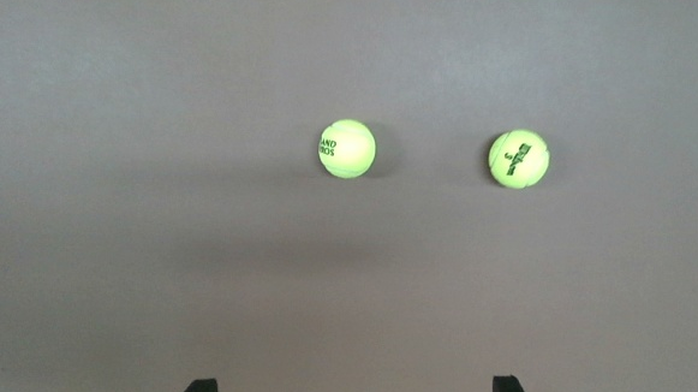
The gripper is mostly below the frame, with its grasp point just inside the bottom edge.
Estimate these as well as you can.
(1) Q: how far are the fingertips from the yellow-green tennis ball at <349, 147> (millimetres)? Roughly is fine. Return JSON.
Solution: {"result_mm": 387}
